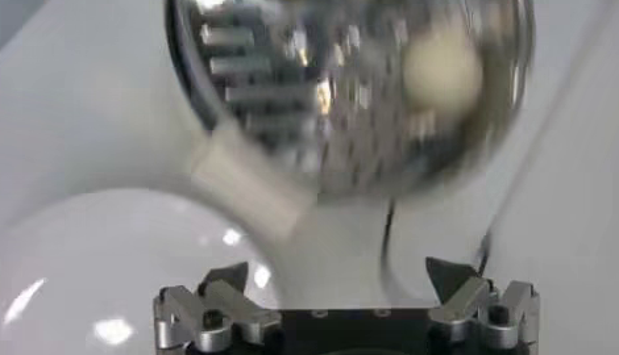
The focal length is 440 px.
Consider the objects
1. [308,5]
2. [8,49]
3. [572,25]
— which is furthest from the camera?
[572,25]

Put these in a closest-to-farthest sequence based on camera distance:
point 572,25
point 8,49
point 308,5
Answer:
1. point 308,5
2. point 8,49
3. point 572,25

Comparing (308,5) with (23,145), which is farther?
(23,145)

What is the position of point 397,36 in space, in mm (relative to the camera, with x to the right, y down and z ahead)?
(81, -130, 394)

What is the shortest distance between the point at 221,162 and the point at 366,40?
0.606ft

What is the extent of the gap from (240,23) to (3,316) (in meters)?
0.35

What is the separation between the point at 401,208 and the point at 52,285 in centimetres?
40.1

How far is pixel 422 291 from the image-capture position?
575 millimetres

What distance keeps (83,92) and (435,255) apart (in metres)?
0.46

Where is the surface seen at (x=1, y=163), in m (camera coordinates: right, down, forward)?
(-0.293, -0.013, 0.418)

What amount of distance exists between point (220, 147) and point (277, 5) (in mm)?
144

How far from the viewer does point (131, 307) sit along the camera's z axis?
0.45 metres

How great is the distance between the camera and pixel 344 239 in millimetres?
538

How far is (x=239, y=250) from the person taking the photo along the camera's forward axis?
0.47 metres

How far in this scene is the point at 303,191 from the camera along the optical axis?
1.017 ft

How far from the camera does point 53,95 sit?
0.43 m

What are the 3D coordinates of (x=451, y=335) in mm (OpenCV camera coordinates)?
(48, 54, 146)

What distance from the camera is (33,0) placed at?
2.801 ft

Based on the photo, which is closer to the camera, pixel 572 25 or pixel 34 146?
pixel 34 146

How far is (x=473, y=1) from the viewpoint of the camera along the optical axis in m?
0.40

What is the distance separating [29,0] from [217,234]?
2.357 feet

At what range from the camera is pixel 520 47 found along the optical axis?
0.37 m

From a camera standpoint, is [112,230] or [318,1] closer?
[318,1]
